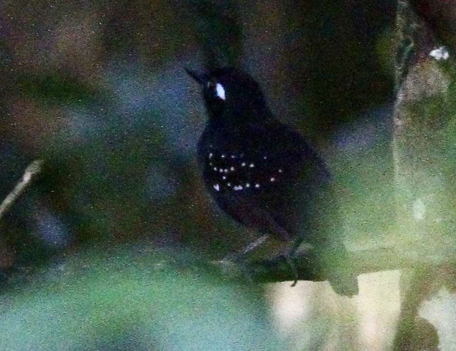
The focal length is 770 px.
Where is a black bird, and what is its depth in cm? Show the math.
Location: (263, 165)
Edge pixels: (186, 69), (318, 246)
Apparent size = sqrt((318 - 186)^2 + (246 - 69)^2) = 221 px
Actual size ≈ 12.7 cm
Distance = focal length * actual size / apparent size = 770 * 12.7 / 221 = 44.2 cm
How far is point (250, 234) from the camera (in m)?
0.440
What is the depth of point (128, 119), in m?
0.432
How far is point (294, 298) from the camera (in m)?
0.449
